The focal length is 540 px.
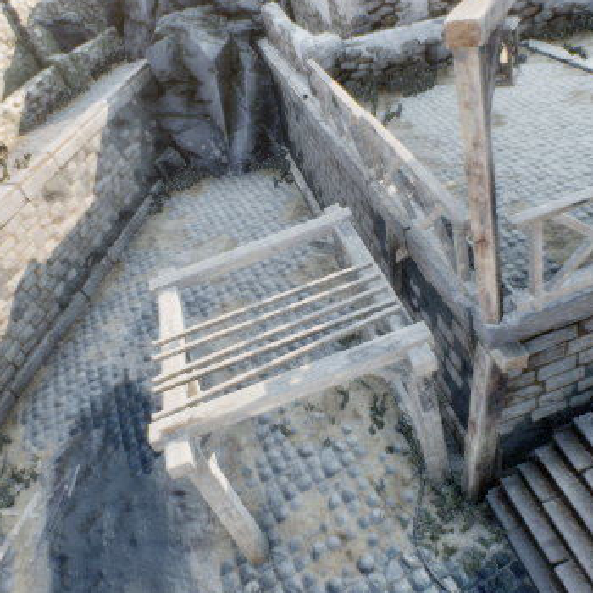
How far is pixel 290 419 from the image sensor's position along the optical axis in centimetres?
950

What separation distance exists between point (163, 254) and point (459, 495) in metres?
9.92

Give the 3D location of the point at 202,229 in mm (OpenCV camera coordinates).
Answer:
(-2642, -1924, 15154)

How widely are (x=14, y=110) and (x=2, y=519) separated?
1125cm

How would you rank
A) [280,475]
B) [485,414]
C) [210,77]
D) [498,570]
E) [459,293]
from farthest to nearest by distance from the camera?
[210,77] > [280,475] > [498,570] > [485,414] > [459,293]

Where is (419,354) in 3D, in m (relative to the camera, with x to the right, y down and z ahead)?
(1.31, 0.60, 5.82)

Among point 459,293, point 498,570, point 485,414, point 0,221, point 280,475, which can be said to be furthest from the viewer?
point 0,221

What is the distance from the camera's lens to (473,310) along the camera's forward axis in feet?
18.6

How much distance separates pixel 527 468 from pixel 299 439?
11.6ft

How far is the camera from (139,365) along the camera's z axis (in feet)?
38.1

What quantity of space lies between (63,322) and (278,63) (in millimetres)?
8562

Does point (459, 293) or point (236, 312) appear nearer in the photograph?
point (459, 293)

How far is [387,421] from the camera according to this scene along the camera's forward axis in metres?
8.94

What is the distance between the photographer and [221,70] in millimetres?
16319

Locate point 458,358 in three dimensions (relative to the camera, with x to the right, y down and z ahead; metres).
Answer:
(2.06, 0.76, 6.99)

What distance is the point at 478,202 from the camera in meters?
4.57

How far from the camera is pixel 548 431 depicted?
695cm

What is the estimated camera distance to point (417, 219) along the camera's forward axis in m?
6.81

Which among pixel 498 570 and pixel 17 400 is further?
pixel 17 400

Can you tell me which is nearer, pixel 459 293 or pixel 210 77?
pixel 459 293

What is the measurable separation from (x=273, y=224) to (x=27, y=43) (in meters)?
10.4

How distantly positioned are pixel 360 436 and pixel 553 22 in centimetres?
865

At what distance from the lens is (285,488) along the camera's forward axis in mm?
8563
